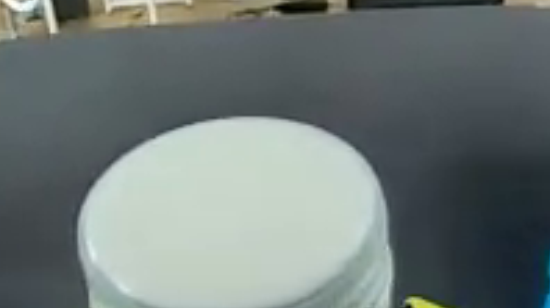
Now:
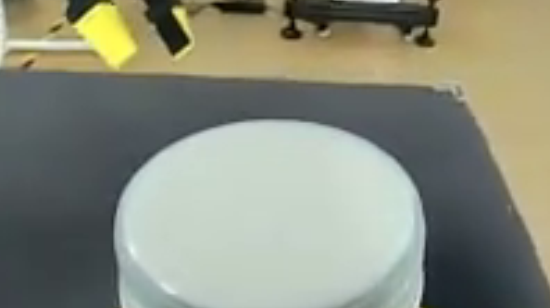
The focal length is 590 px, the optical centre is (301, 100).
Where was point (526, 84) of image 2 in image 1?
out of view
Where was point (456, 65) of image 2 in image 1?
hidden
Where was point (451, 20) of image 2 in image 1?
[516, 0]
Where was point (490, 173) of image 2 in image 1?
out of view
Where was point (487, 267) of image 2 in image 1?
out of view
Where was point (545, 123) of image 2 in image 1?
out of view
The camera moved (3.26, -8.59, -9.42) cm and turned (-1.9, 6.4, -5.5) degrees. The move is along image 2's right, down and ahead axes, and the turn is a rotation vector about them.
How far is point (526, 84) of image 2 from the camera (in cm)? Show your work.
In image 1: out of view, so can't triangulate
Estimated depth: about 237.5 cm
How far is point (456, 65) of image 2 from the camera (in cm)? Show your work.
In image 1: hidden, so can't triangulate
Estimated depth: about 247.2 cm
